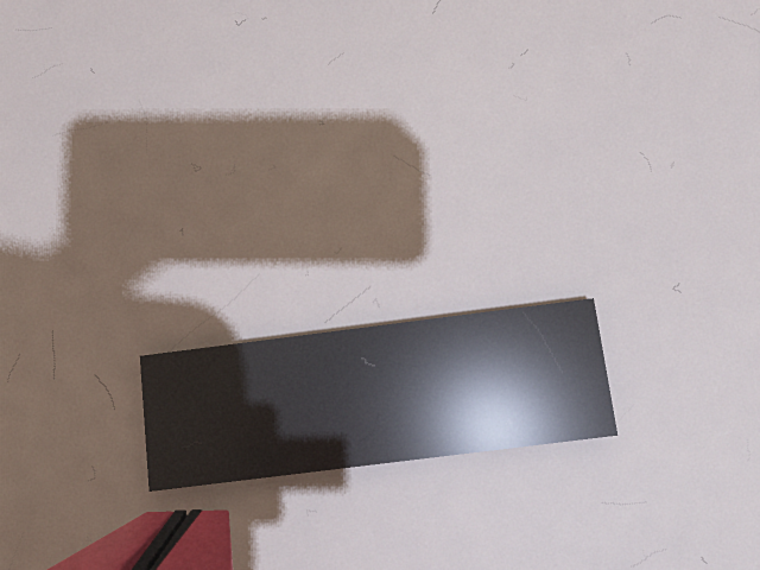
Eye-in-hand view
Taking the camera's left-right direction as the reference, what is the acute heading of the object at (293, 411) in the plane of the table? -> 7 degrees.
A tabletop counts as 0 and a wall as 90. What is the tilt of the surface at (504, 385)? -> 0 degrees.
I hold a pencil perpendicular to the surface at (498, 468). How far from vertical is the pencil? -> 0 degrees.
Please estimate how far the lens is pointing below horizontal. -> 84 degrees.
